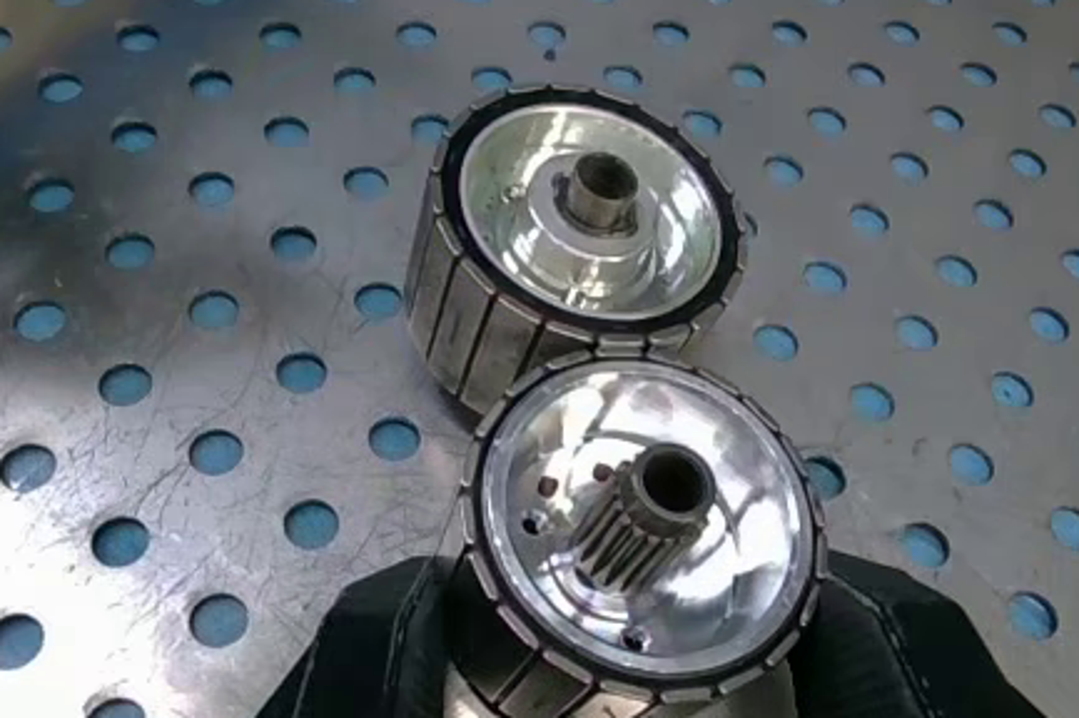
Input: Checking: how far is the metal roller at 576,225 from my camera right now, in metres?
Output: ~0.105 metres
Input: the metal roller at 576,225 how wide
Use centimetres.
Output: ~3.7 centimetres
